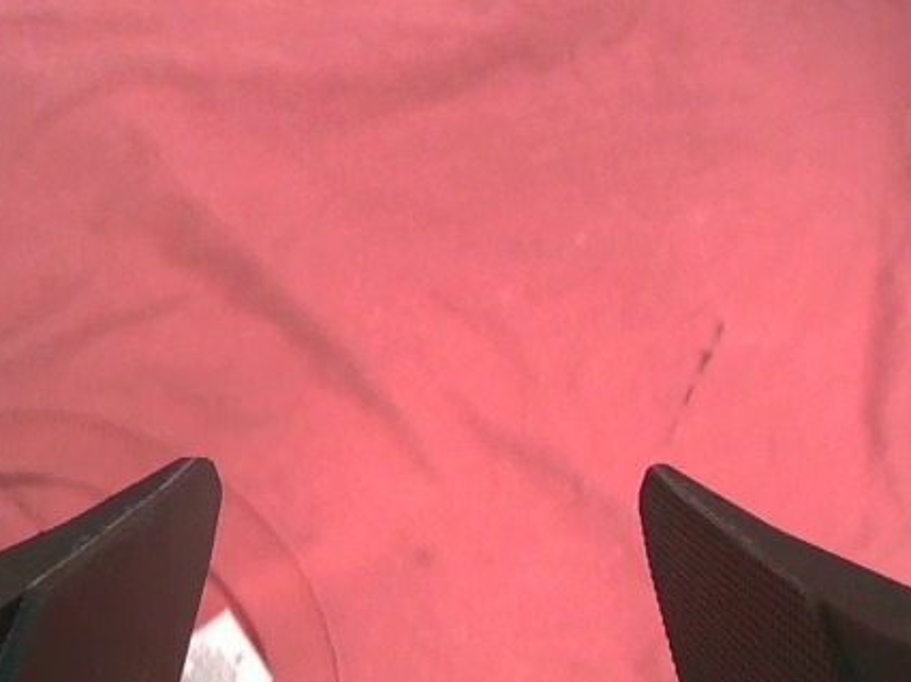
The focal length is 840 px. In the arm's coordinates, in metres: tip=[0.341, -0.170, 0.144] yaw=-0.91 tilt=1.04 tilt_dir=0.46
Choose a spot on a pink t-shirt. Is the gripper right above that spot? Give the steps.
Pink t-shirt: at (426, 195)
Going straight down, the gripper lands at: (299, 484)
Gap right in the picture ≈ 0.040 m
Gap up in the picture ≈ 0.099 m
Picture right, in the arm's axes = (cos(yaw), sin(yaw)) = (cos(-0.91), sin(-0.91)) = (0.614, -0.790)
Picture up, in the arm's axes = (-sin(yaw), cos(yaw)) = (0.790, 0.614)
Move = gap right * picture right + gap up * picture up = 0.040 * (0.614, -0.790) + 0.099 * (0.790, 0.614) = (0.103, 0.029) m
New position = tip + move = (0.341, -0.170) + (0.103, 0.029) = (0.444, -0.141) m
Length of the move = sqrt(0.103^2 + 0.029^2) = 0.107 m
Lined up (within 0.02 m)? 0.107 >= 0.02, so no
